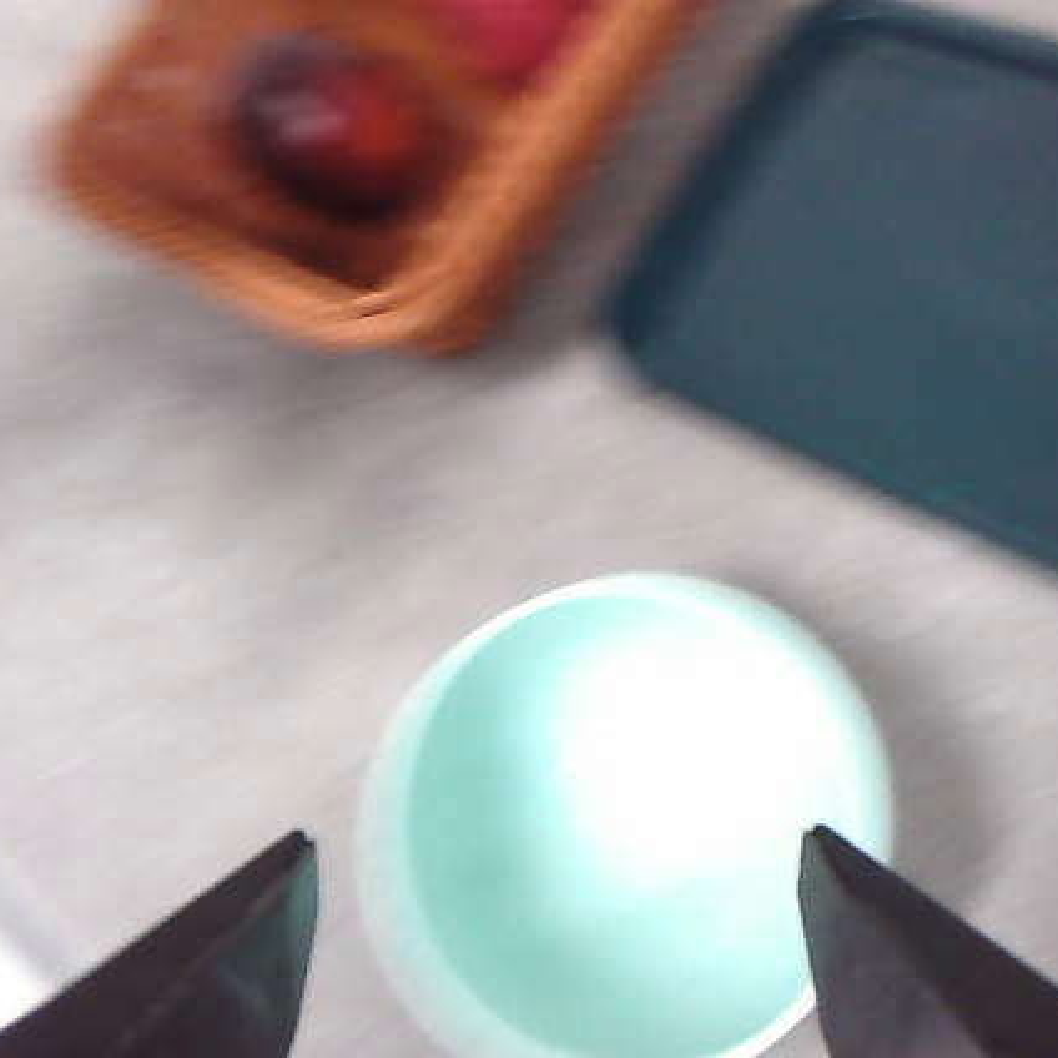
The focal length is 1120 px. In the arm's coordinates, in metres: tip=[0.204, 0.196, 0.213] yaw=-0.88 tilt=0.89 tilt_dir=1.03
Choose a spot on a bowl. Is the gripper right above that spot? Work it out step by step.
Bowl: pixel (625, 839)
Going straight down, the gripper lands at: (793, 1002)
Gap right in the picture ≈ -0.051 m
Gap up in the picture ≈ 0.048 m
Picture right, in the arm's axes = (cos(yaw), sin(yaw)) = (cos(-0.88), sin(-0.88)) = (0.637, -0.771)
Picture up, in the arm's axes = (-sin(yaw), cos(yaw)) = (0.771, 0.637)
Move = gap right · picture right + gap up · picture up = -0.051 · (0.637, -0.771) + 0.048 · (0.771, 0.637) = (0.005, 0.070) m
New position = tip + move = (0.204, 0.196) + (0.005, 0.070) = (0.209, 0.266) m
Length of the move = √(0.005² + 0.070²) = 0.070 m
Lined up (within 0.02 m)? 0.070 ≥ 0.02, so no
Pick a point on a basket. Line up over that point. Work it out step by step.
Basket: pixel (400, 290)
Going straight down, the gripper lands at: (793, 1002)
Gap right in the picture ≈ -0.092 m
Gap up in the picture ≈ 0.196 m
Picture right, in the arm's axes = (cos(yaw), sin(yaw)) = (cos(-0.88), sin(-0.88)) = (0.637, -0.771)
Picture up, in the arm's axes = (-sin(yaw), cos(yaw)) = (0.771, 0.637)
Move = gap right · picture right + gap up · picture up = -0.092 · (0.637, -0.771) + 0.196 · (0.771, 0.637) = (0.093, 0.196) m
New position = tip + move = (0.204, 0.196) + (0.093, 0.196) = (0.297, 0.392) m
Length of the move = √(0.093² + 0.196²) = 0.217 m
Already lined up (within 0.02 m)? 0.217 ≥ 0.02, so no
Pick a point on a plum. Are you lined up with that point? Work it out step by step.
Plum: pixel (338, 128)
Going straight down, the gripper lands at: (793, 1002)
Gap right in the picture ≈ -0.126 m
Gap up in the picture ≈ 0.279 m
Picture right, in the arm's axes = (cos(yaw), sin(yaw)) = (cos(-0.88), sin(-0.88)) = (0.637, -0.771)
Picture up, in the arm's axes = (-sin(yaw), cos(yaw)) = (0.771, 0.637)
Move = gap right · picture right + gap up · picture up = -0.126 · (0.637, -0.771) + 0.279 · (0.771, 0.637) = (0.135, 0.275) m
New position = tip + move = (0.204, 0.196) + (0.135, 0.275) = (0.339, 0.471) m
Length of the move = √(0.135² + 0.275²) = 0.306 m
Lined up (within 0.02 m)? 0.306 ≥ 0.02, so no
